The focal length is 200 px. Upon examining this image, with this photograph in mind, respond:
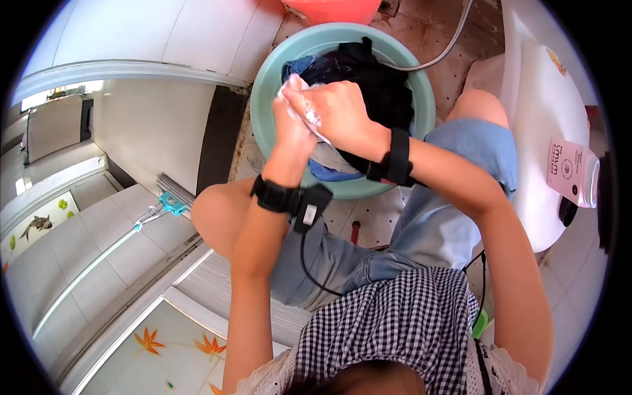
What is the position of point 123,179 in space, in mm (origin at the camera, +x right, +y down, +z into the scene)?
(-1303, -167, 1007)

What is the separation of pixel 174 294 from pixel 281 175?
58.5 cm

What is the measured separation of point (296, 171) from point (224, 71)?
44.3 centimetres

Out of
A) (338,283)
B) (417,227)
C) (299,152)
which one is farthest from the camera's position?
(338,283)

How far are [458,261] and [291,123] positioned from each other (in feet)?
1.171

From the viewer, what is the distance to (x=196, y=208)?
31.2 centimetres

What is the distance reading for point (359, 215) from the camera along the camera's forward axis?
0.720m

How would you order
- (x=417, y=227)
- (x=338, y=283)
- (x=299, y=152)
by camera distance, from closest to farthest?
(x=299, y=152), (x=417, y=227), (x=338, y=283)

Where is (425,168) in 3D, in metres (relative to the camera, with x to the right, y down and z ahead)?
(0.137, -0.038, 0.197)

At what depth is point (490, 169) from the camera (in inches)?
7.07

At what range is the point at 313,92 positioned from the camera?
188mm

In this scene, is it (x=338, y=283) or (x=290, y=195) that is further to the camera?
(x=338, y=283)

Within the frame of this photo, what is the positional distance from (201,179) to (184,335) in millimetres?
644

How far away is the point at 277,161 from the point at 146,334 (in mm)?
607

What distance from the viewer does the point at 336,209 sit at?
73.8 cm

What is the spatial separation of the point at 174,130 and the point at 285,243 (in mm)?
846

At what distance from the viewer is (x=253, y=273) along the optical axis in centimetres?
25.7

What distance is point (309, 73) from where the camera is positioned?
49.6 cm

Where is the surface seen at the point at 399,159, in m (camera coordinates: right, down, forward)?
(0.104, -0.048, 0.201)

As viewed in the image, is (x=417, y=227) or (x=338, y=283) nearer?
(x=417, y=227)

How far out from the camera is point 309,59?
18.72 inches

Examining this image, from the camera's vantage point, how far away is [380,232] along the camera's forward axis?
716 millimetres
